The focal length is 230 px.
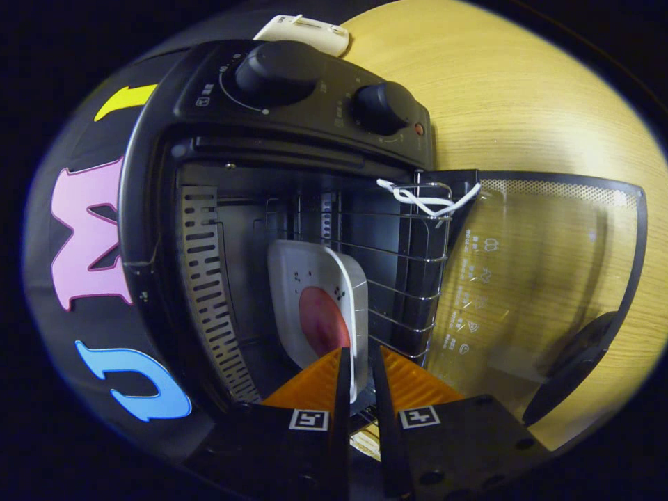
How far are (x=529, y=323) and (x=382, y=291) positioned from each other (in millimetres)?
122

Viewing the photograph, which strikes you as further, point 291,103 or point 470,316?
point 470,316

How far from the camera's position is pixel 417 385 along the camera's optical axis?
0.084 meters

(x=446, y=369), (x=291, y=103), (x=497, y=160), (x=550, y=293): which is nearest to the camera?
(x=291, y=103)

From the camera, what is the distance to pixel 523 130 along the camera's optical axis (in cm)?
9.5

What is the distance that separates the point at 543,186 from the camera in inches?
3.75

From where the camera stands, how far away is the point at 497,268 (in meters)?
0.123

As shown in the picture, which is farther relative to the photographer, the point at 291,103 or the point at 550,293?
the point at 550,293

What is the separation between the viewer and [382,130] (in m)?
0.098

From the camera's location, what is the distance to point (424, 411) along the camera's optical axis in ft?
0.186

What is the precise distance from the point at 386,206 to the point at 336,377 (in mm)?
142

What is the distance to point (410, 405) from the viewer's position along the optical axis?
0.068m

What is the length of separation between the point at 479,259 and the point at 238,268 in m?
0.270

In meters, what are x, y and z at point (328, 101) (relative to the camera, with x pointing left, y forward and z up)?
(0.005, 0.080, 0.075)

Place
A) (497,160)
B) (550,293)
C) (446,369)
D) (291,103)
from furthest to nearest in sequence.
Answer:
(446,369)
(497,160)
(550,293)
(291,103)

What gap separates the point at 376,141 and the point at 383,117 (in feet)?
0.053

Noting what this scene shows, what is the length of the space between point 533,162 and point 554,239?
6.2 centimetres

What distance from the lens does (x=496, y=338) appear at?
12.1 centimetres

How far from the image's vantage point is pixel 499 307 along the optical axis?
12.2 centimetres

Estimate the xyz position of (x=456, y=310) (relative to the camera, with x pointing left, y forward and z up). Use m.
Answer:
(-0.090, 0.147, -0.051)

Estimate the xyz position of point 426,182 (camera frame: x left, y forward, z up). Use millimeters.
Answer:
(-56, 129, 50)

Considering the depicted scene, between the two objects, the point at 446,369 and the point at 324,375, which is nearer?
the point at 324,375

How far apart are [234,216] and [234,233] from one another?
0.025 m
